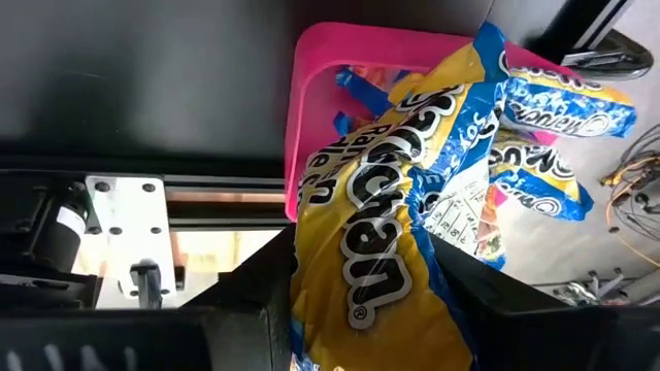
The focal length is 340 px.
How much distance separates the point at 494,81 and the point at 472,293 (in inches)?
3.01

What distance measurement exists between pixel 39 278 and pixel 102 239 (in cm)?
11.4

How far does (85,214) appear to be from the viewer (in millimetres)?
243

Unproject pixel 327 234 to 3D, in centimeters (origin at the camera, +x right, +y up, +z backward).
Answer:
(0.0, -1.1, -8.0)

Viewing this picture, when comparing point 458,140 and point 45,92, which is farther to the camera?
point 45,92

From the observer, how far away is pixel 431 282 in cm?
7.0

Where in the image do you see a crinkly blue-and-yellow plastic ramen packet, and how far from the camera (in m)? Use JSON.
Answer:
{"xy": [387, 257], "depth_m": 0.074}

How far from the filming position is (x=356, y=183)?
0.086m

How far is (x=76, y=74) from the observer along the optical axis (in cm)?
20.6

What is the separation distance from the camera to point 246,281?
68 mm

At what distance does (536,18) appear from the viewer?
0.246 meters

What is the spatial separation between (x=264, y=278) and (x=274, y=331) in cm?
1.0

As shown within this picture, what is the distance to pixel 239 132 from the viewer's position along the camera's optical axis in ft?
0.860

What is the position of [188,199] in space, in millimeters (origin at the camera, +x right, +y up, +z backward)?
(-120, -11, -288)

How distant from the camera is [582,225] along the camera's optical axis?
8.343 feet

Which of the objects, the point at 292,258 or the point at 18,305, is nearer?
the point at 292,258

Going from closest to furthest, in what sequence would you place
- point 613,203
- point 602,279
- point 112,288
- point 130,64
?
point 130,64
point 112,288
point 613,203
point 602,279
